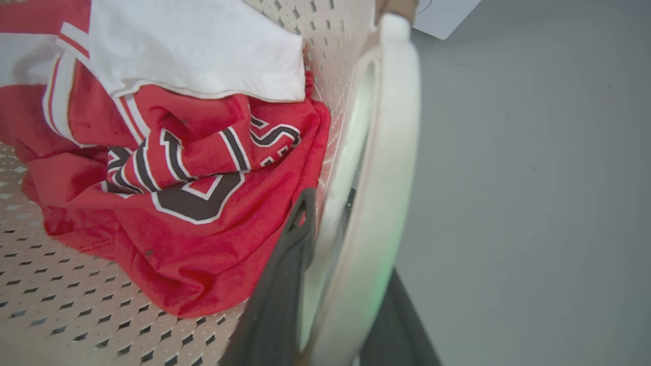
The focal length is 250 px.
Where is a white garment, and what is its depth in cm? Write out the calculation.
Location: (200, 47)
Opposite edges: (89, 45), (301, 52)
Size in pixels = sqrt((301 - 89)^2 + (52 - 45)^2) = 212 px
Physical size ≈ 13.4 cm
Distance = focal length * physical size / size in pixels = 250 * 13.4 / 212 = 15.8 cm
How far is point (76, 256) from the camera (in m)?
0.175
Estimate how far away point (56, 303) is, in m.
0.145
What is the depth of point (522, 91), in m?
0.438
